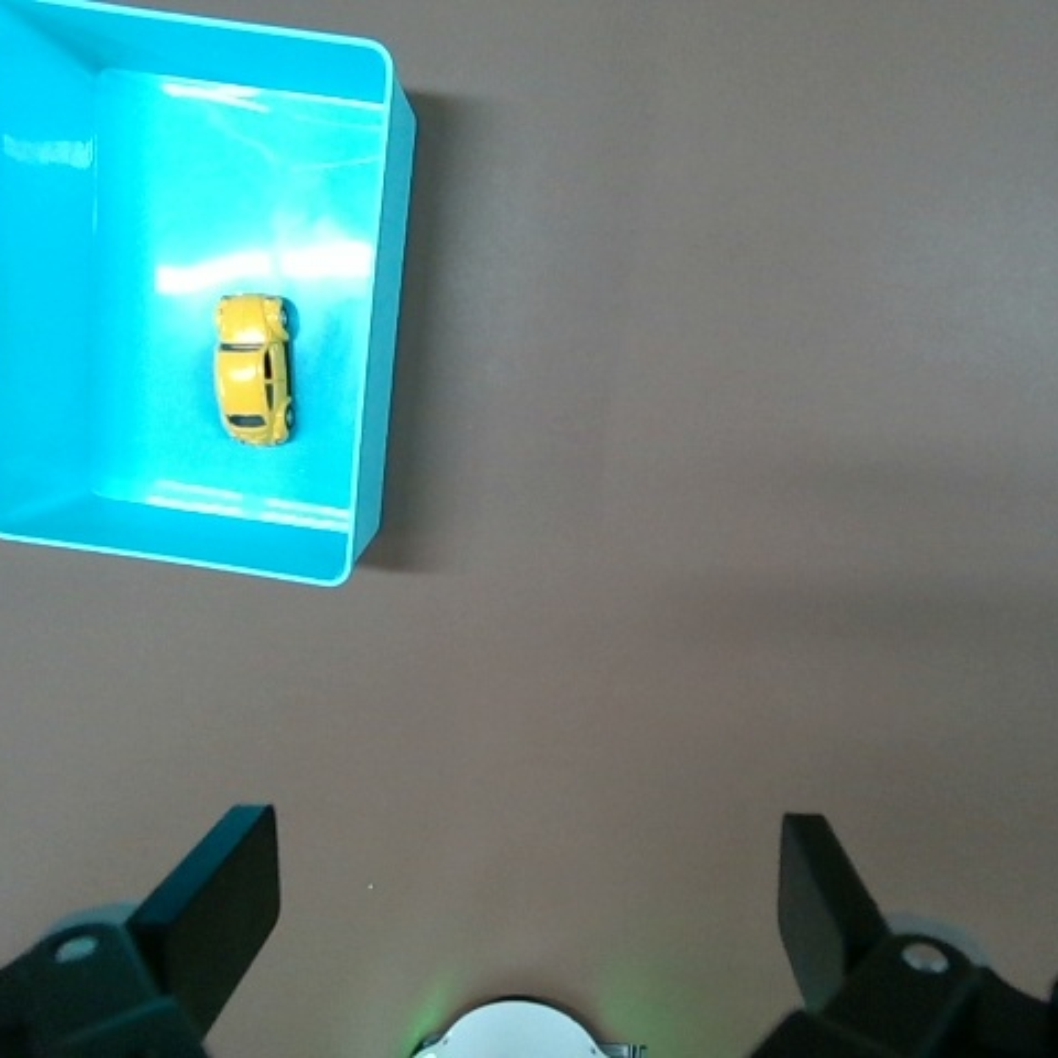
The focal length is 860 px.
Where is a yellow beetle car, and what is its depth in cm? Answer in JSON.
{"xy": [252, 386], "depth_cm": 58.4}
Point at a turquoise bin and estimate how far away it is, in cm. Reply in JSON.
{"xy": [173, 164], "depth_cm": 58.5}
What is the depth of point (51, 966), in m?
0.102
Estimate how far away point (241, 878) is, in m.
0.136
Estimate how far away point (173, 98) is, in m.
0.575
